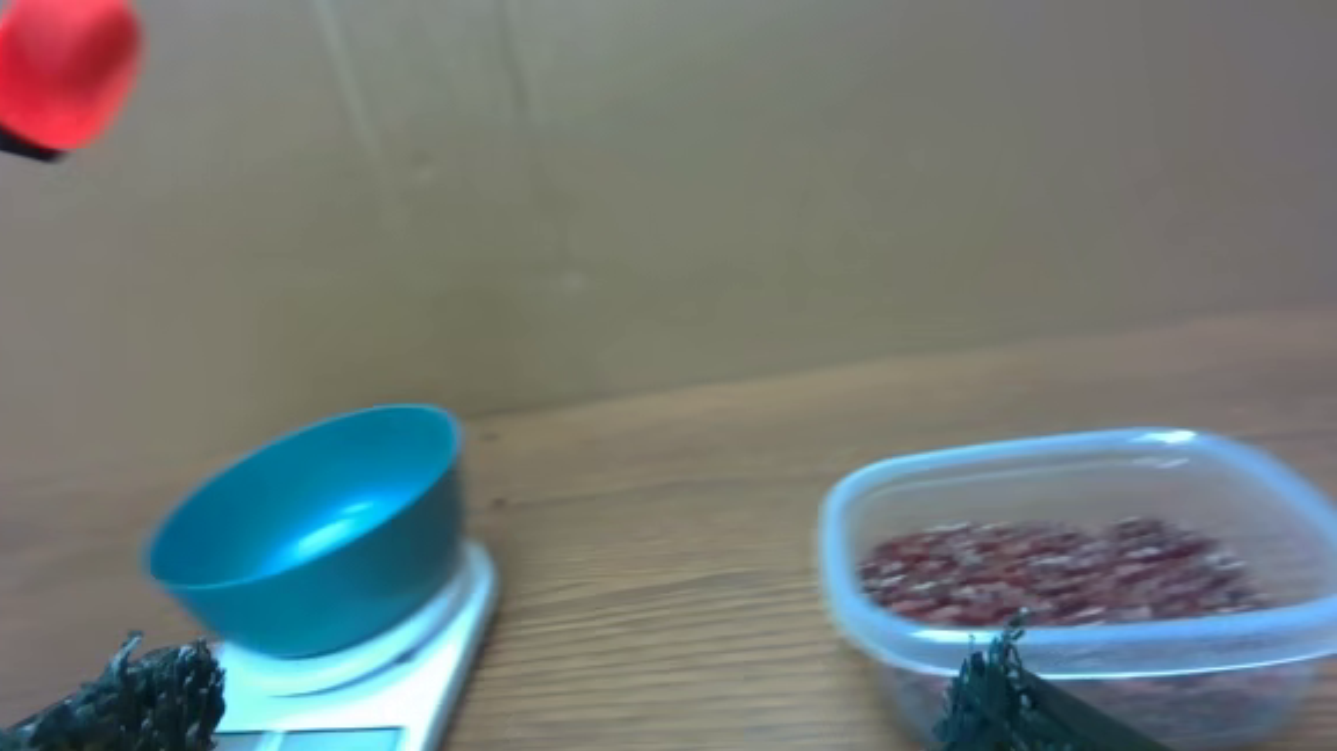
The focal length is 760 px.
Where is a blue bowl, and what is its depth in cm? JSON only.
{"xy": [279, 587], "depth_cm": 32.0}
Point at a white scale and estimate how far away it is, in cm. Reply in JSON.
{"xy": [330, 731], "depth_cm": 34.0}
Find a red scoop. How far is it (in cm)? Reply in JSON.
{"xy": [47, 73], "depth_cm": 24.7}
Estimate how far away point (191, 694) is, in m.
0.09
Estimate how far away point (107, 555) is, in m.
0.62
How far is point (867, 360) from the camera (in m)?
0.59
